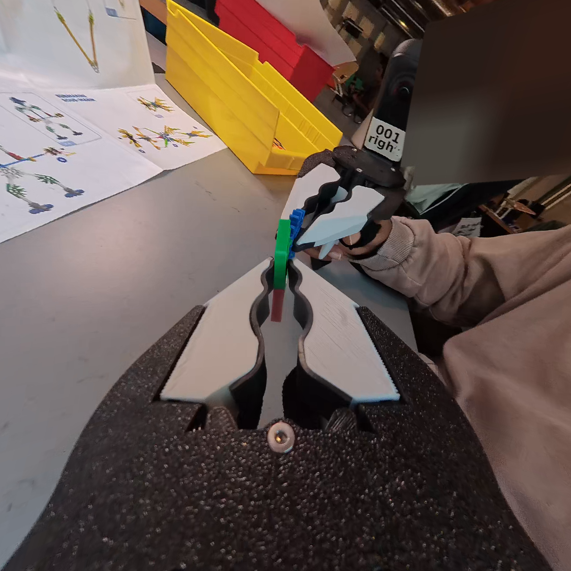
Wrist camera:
1. how far away is the red bin at x=278, y=46 from the grey table at x=108, y=262
(in inches)
Roughly 28.6in in a straight line.
2. What's the distance to the grey table at x=108, y=262 from the camera position? (in inches)
Looks like 7.3in.
3. Check the photo: how much farther is the red bin at x=278, y=46 than the printed instruction sheet at x=77, y=139? (in inches)
Looks like 14.2in.
4. How far back from the lens is the blue connector at x=296, y=219? (in inches)
5.9in, roughly.
5. Give the depth of the spot at x=285, y=139 relative to the camera. (in inches)
Around 21.2in.
6. Let me know the depth of the spot at x=64, y=71. (in inches)
Approximately 10.9in.
